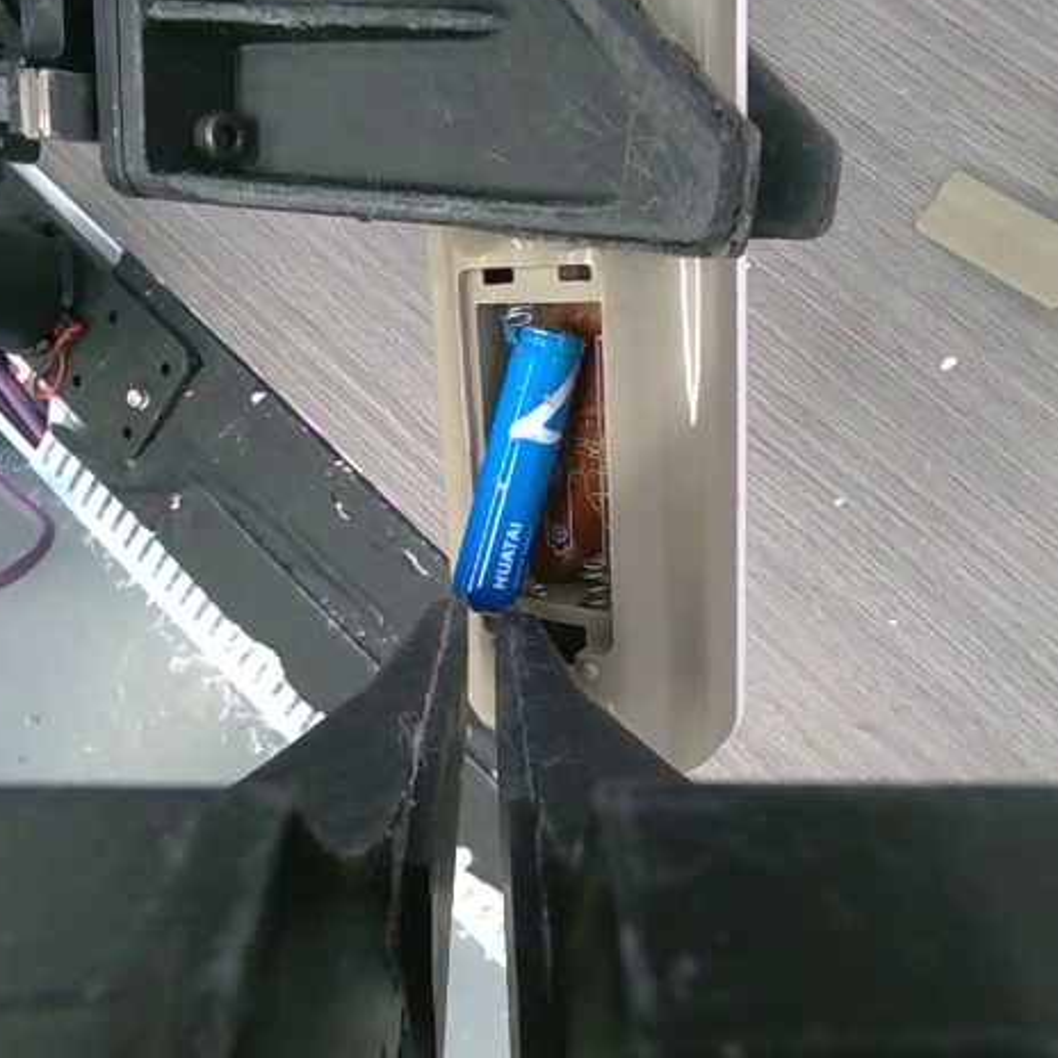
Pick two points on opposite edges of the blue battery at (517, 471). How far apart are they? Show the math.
Actual size ≈ 4.2 cm
Endpoints: (491, 613), (544, 328)
Apparent size = √((544 − 491)² + (613 − 328)²) = 290 px
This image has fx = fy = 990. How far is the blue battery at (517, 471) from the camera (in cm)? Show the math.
Distance from the camera = focal length × actual size ÷ apparent size = 990 × 4.2 ÷ 290 = 14.3 cm
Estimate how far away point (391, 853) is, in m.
0.062
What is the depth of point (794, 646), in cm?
38.4
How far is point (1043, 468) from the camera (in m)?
0.343
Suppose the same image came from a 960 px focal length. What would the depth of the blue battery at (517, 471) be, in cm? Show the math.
Distance from the camera = focal length × actual size ÷ apparent size = 960 × 4.2 ÷ 290 = 13.9 cm
